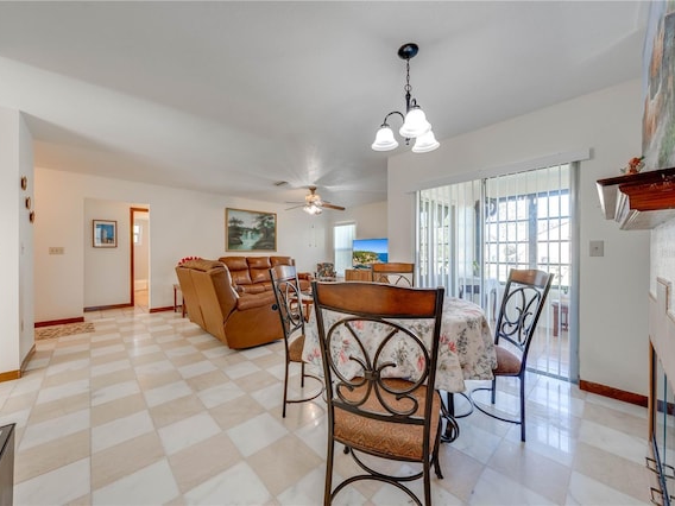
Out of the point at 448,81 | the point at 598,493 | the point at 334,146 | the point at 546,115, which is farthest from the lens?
the point at 334,146

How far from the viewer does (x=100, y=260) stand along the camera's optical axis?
499cm

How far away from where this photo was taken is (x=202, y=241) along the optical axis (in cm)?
544

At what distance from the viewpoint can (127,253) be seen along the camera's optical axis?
5.34 m

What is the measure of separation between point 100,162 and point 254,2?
370cm

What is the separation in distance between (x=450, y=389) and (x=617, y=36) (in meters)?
2.26

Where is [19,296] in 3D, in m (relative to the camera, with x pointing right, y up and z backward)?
(-2.98, -0.41, -2.34)

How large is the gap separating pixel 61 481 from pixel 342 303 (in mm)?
1668

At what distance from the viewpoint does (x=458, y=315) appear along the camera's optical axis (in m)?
1.48

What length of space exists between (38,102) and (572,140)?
4.54m

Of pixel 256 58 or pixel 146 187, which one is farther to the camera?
pixel 146 187

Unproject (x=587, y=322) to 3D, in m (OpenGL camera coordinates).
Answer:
(2.04, -0.57, -2.31)

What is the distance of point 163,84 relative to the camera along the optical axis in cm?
196

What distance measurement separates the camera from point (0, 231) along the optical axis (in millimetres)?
2250

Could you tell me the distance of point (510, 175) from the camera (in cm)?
268

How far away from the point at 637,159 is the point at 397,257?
2.36 metres

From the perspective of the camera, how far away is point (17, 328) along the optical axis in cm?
227

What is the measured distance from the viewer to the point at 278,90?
207cm

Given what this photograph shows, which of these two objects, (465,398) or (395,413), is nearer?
(395,413)

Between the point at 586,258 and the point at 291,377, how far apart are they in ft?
8.86

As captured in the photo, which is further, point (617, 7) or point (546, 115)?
point (546, 115)

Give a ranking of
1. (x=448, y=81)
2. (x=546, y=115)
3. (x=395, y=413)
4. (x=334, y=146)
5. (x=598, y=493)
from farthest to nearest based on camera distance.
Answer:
(x=334, y=146) → (x=546, y=115) → (x=448, y=81) → (x=598, y=493) → (x=395, y=413)

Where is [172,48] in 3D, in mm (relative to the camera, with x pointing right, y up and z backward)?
(-1028, 1270, -1602)
